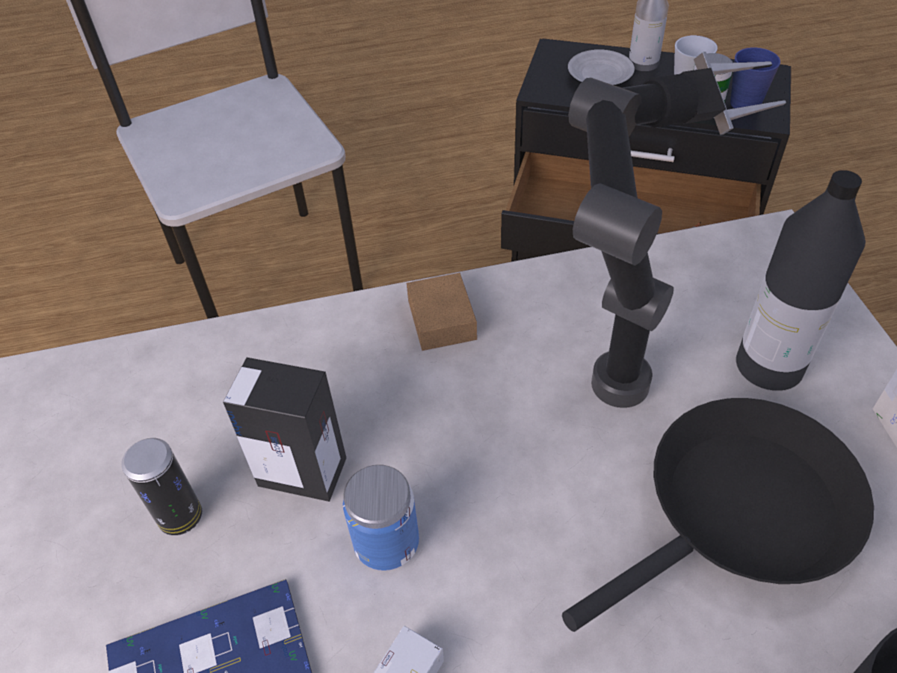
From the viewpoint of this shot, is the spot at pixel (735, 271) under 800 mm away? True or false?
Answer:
False
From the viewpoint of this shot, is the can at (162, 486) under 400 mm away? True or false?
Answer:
False
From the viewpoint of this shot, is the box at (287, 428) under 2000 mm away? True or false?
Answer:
True
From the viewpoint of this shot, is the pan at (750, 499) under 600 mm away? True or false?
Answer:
False
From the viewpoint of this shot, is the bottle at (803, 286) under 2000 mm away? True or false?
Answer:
True
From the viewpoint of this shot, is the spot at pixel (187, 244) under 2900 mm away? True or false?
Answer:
True
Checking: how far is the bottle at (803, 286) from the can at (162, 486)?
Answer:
742 mm
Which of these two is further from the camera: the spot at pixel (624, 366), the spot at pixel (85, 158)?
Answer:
The spot at pixel (85, 158)
